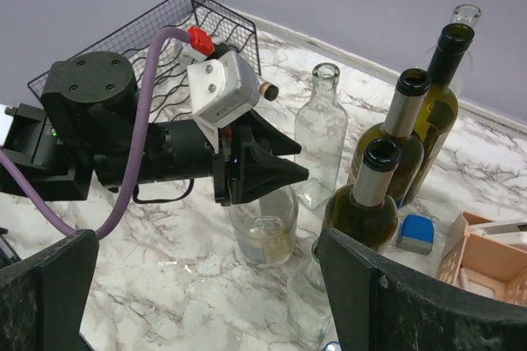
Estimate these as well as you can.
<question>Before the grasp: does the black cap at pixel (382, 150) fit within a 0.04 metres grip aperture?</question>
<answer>yes</answer>
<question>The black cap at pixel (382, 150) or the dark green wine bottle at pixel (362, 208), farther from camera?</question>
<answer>The dark green wine bottle, it's more distant.</answer>
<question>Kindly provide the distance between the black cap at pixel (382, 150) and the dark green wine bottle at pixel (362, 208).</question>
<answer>About 7.2 centimetres apart.</answer>
